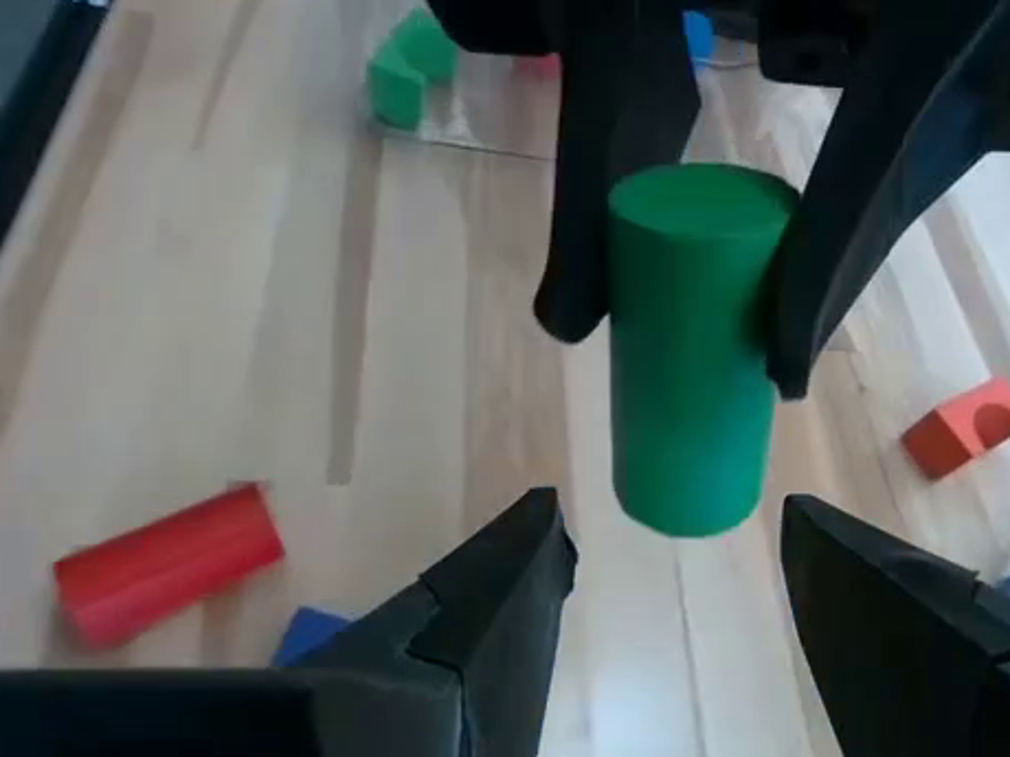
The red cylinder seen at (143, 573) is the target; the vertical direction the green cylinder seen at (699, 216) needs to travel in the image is down.
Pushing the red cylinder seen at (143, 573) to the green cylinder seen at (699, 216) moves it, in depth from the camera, closer
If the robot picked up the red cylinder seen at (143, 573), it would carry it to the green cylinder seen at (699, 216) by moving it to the right in the frame.
